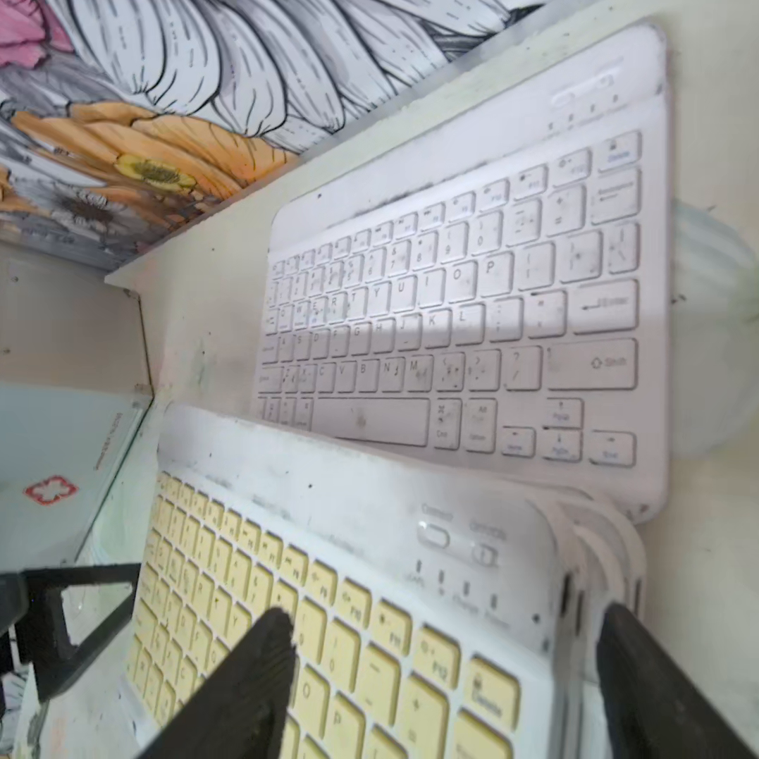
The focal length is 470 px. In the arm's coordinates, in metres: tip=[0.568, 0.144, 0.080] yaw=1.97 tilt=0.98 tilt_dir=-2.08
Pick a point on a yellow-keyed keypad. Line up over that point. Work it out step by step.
Yellow-keyed keypad: at (328, 633)
Going straight down, the gripper lands at: (508, 608)
Gap right in the picture ≈ -0.071 m
Gap up in the picture ≈ -0.018 m
Picture right, in the arm's axes = (cos(yaw), sin(yaw)) = (cos(1.97), sin(1.97)) = (-0.389, 0.921)
Picture up, in the arm's axes = (-sin(yaw), cos(yaw)) = (-0.921, -0.389)
Move = gap right × picture right + gap up × picture up = -0.071 × (-0.389, 0.921) + (-0.018) × (-0.921, -0.389) = (0.044, -0.058) m
Goal = tip + move = (0.568, 0.144) + (0.044, -0.058) = (0.612, 0.086) m
Distance to move = √(0.044² + (-0.058)²) = 0.073 m
Lined up before the move (within 0.02 m)? 0.073 ≥ 0.02, so no
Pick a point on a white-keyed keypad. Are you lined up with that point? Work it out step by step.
White-keyed keypad: at (475, 294)
Going straight down, the gripper lands at: (508, 608)
Gap right in the picture ≈ -0.044 m
Gap up in the picture ≈ 0.097 m
Picture right, in the arm's axes = (cos(yaw), sin(yaw)) = (cos(1.97), sin(1.97)) = (-0.389, 0.921)
Picture up, in the arm's axes = (-sin(yaw), cos(yaw)) = (-0.921, -0.389)
Move = gap right × picture right + gap up × picture up = -0.044 × (-0.389, 0.921) + 0.097 × (-0.921, -0.389) = (-0.072, -0.078) m
Goal = tip + move = (0.568, 0.144) + (-0.072, -0.078) = (0.496, 0.066) m
Distance to move = √((-0.072)² + (-0.078)²) = 0.106 m
Lined up (within 0.02 m)? 0.106 ≥ 0.02, so no
